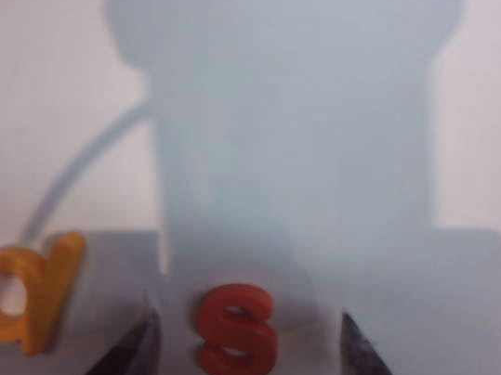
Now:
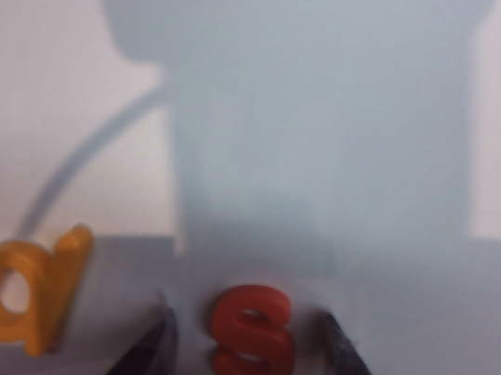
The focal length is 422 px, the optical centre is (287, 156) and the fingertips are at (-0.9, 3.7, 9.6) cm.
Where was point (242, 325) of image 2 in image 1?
[227, 321]
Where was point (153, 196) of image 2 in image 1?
[141, 202]
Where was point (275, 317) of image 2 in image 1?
[258, 313]
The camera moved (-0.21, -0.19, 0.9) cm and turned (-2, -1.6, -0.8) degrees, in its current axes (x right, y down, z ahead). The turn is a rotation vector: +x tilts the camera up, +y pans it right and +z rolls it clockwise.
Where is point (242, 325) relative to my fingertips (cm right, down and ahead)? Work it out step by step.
In image 1: (227, 321)
Lens distortion: small
Corrected for the turn = (227, 321) rotated by (2, 1.6, 0.8) degrees = (238, 303)
Shift in y = 303 - 325 = -22 px
Pixels from centre = 303 - 156 = 147 px
Depth = (focal length * move down - pixels from centre * move ahead) / shift = (422 * (-0.19) - 147 * 0.9) / (-22) = (-80.18 - 132.3) / (-22) = -212.48 / (-22) = 9.7 cm
Right of the camera = (x - centre x) * depth / focal length = (242 - 287) * 9.7 / 422 = -1.0 cm
Down from the camera = (y - centre y) * depth / focal length = (325 - 156) * 9.7 / 422 = 3.9 cm
From the fingertips = (right, down, depth) - fingertips = (-1.0, 3.9, 9.7) - (-0.9, 3.7, 9.6) = (-0.1, 0.2, 0.1) cm
Is that point where the fingertips would close? yes
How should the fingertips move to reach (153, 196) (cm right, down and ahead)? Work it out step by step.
In image 1: (141, 202)
Lens distortion: small
Corrected for the turn = (141, 202) rotated by (2, 1.6, 0.8) degrees = (154, 185)
Shift in y = 185 - 196 = -11 px
Pixels from centre = 185 - 156 = 29 px
Depth = (focal length * move down - pixels from centre * move ahead) / shift = (422 * (-0.19) - 29 * 0.9) / (-11) = (-80.18 - 26.1) / (-11) = -106.28 / (-11) = 9.7 cm
Right of the camera = (x - centre x) * depth / focal length = (153 - 287) * 9.7 / 422 = -3.1 cm
Down from the camera = (y - centre y) * depth / focal length = (196 - 156) * 9.7 / 422 = 0.9 cm
From the fingertips = (right, down, depth) - fingertips = (-3.1, 0.9, 9.7) - (-0.9, 3.7, 9.6) = (-2.2, -2.8, 0.1) cm
Is that point where the fingertips would close? no
